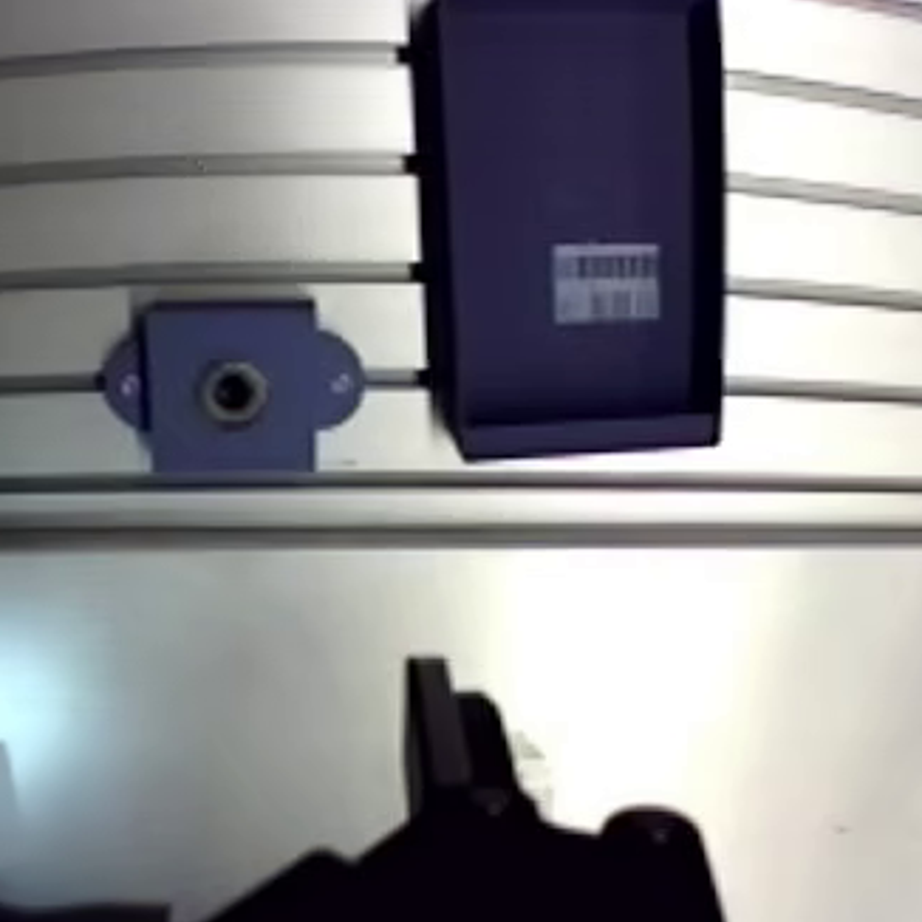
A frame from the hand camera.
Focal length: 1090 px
* **estimated width of the white barcode label (metres):** 0.036
* **the white barcode label depth from viewpoint (metres):** 0.474
